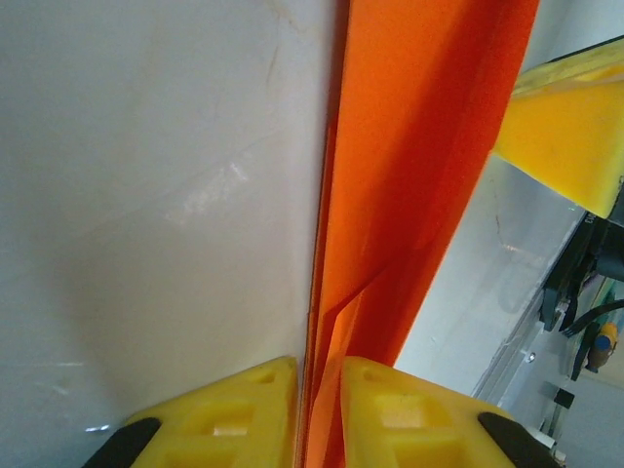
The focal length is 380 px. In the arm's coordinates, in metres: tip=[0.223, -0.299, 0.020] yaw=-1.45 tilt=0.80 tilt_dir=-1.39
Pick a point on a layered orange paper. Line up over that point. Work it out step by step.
Layered orange paper: at (419, 175)
Spot straight below the gripper: (311, 371)
Error right in the picture ≈ 0.038 m
Error up in the picture ≈ 0.042 m
Picture right, in the arm's axes = (cos(yaw), sin(yaw)) = (cos(-1.45), sin(-1.45)) = (0.121, -0.993)
Picture up, in the arm's axes = (-sin(yaw), cos(yaw)) = (0.993, 0.121)
Move = error right * picture right + error up * picture up = 0.038 * (0.121, -0.993) + 0.042 * (0.993, 0.121) = (0.046, -0.033) m
New position = tip + move = (0.223, -0.299) + (0.046, -0.033) = (0.269, -0.332) m
Length of the move = sqrt(0.046^2 + (-0.033)^2) = 0.057 m
Lined up before the move (within 0.02 m)? 0.057 >= 0.02, so no
